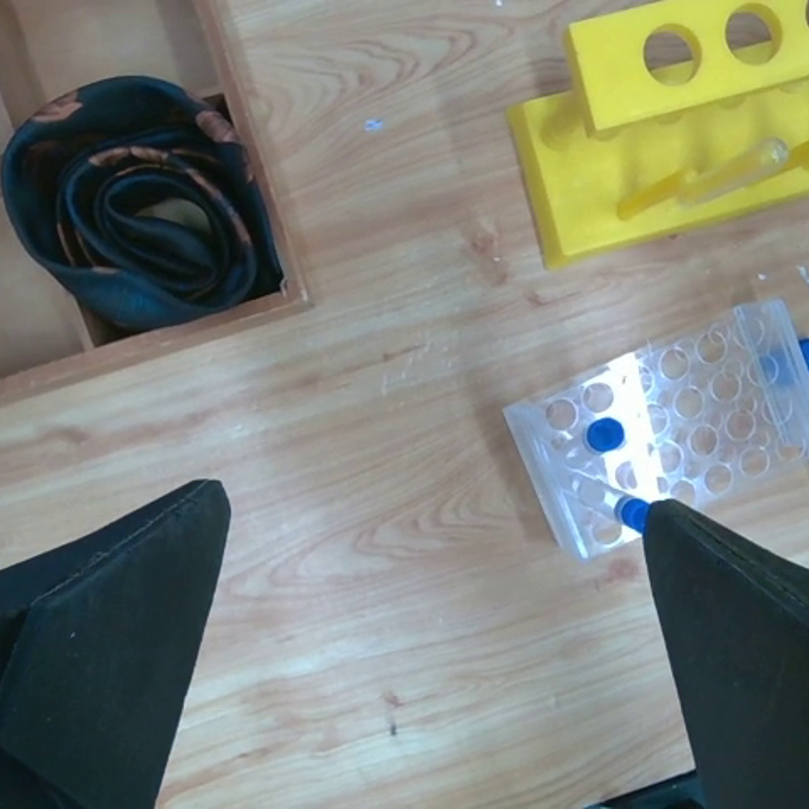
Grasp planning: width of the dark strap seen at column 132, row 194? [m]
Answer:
0.08 m.
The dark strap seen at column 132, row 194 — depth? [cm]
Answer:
28 cm.
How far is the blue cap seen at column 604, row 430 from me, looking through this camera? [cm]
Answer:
27 cm.
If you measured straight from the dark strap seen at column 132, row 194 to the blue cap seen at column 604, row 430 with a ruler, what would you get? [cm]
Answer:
20 cm.
